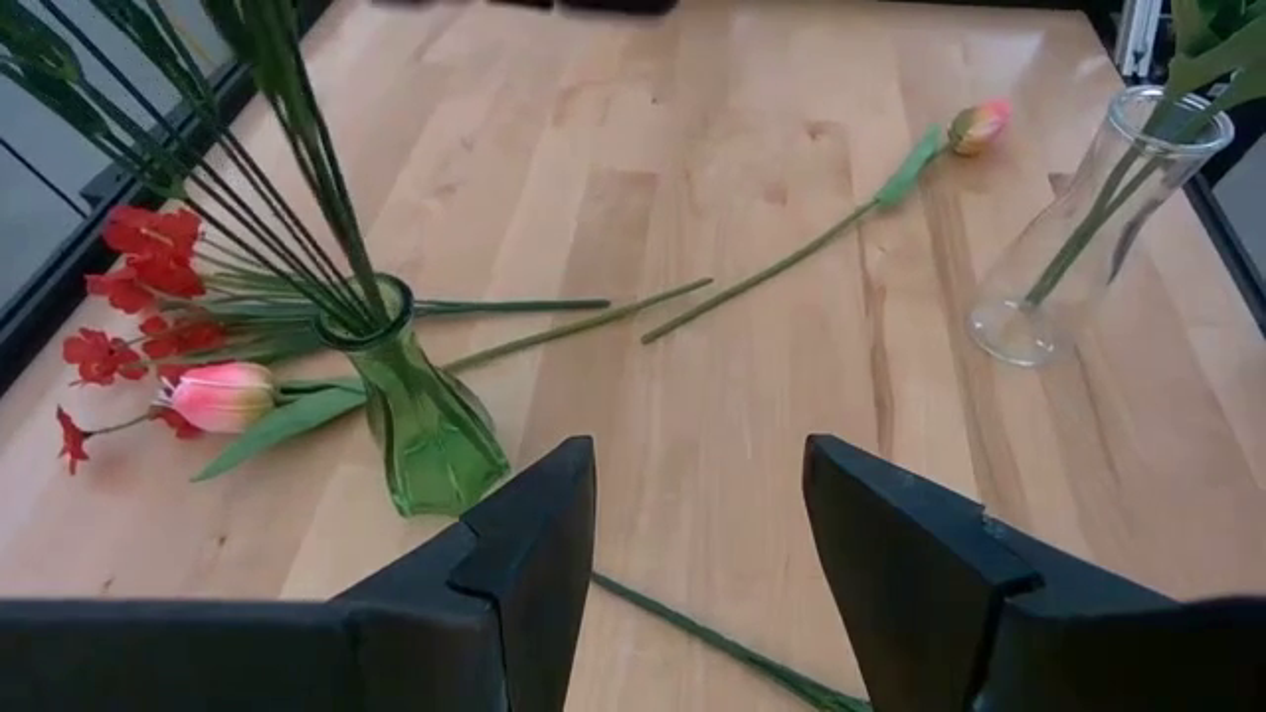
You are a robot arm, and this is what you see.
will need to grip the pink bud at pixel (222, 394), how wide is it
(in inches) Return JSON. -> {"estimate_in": 1.3}
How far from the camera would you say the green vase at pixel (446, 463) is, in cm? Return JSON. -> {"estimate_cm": 30.8}
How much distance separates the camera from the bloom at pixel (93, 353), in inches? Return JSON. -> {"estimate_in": 13.7}
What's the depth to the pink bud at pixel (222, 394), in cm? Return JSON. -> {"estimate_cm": 31.9}
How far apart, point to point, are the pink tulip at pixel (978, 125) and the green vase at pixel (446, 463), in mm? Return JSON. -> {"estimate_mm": 436}
